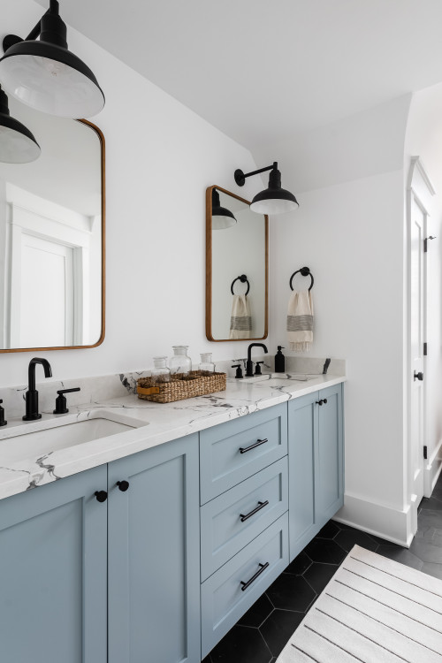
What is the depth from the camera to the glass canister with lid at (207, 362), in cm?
184.7
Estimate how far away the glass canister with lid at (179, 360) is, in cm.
170.8
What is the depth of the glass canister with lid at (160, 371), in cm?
160.4
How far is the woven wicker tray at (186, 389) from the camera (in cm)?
156.1
